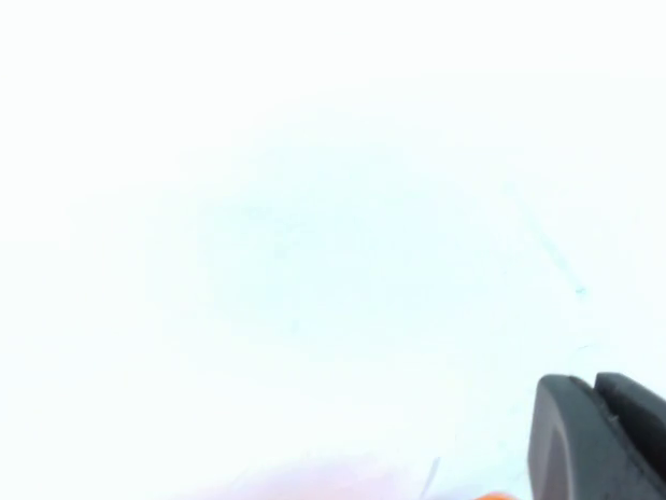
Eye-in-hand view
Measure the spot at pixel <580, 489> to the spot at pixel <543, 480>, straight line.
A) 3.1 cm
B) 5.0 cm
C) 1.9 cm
A
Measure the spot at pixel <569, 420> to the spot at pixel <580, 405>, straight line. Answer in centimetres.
0.5 cm
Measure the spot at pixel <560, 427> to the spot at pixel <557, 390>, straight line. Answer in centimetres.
1.0 cm
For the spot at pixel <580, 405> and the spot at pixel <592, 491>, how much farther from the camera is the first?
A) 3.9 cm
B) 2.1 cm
B
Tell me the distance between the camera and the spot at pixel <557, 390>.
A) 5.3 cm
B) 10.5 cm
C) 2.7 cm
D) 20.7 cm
B
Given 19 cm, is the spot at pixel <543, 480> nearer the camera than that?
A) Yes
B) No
A
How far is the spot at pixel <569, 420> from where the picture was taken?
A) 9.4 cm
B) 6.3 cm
A
